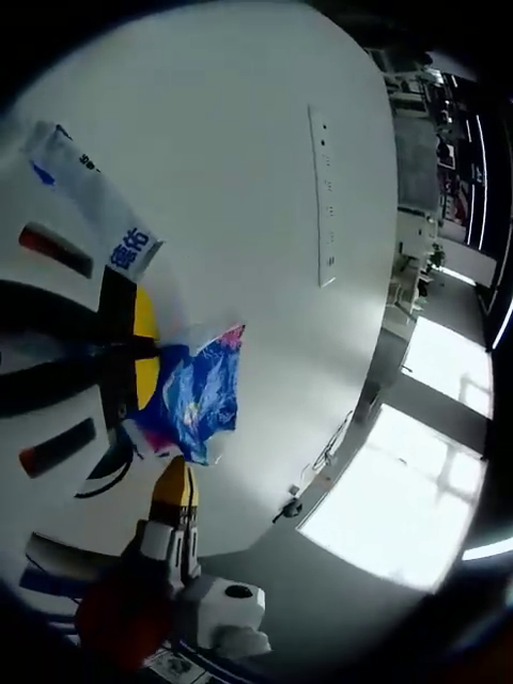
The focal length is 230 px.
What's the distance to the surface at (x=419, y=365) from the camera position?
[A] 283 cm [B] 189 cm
A
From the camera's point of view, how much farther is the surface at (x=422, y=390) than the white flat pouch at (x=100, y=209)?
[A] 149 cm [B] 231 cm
B
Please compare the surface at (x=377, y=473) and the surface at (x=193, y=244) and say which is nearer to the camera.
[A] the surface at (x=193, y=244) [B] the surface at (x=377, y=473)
A
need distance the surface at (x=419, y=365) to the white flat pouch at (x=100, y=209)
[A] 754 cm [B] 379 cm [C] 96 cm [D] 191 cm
B
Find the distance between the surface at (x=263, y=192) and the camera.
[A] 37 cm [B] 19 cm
B
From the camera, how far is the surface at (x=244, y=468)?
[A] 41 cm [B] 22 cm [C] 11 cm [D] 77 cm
A
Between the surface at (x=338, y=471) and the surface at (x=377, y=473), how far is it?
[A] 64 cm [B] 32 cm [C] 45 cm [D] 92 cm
C
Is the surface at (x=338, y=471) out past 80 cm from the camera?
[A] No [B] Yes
B
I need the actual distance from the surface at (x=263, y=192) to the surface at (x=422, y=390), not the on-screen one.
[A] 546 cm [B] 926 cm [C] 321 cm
C
